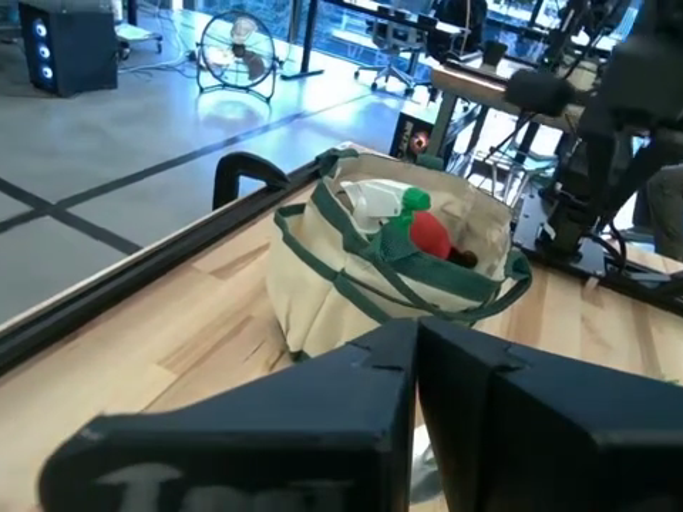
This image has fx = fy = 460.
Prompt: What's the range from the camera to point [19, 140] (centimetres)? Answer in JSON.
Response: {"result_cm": 255.5}

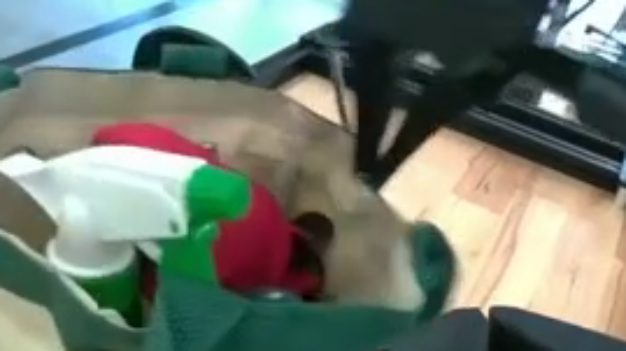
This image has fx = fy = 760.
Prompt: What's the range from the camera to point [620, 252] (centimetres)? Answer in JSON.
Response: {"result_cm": 54.5}

